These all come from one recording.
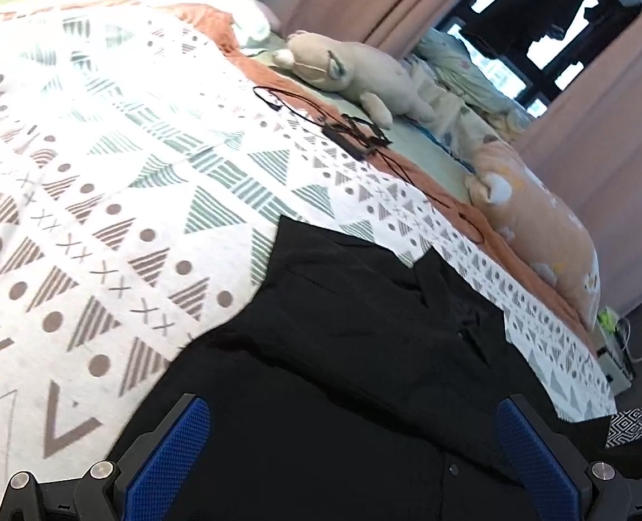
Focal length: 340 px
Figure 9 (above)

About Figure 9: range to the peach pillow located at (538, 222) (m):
0.844
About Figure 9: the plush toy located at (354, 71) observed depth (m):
0.902
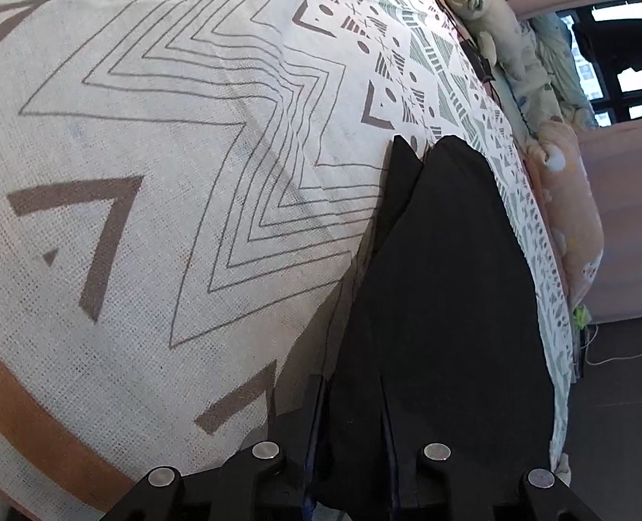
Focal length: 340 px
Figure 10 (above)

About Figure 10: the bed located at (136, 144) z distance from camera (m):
0.093
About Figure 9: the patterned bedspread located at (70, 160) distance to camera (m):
0.271
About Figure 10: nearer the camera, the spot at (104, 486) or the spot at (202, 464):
spot at (104, 486)
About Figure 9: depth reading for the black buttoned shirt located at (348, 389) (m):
0.246
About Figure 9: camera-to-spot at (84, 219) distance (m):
0.241
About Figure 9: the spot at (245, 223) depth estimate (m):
0.354
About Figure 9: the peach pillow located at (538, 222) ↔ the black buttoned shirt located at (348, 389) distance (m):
0.879
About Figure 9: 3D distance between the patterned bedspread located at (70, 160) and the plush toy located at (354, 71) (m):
0.851
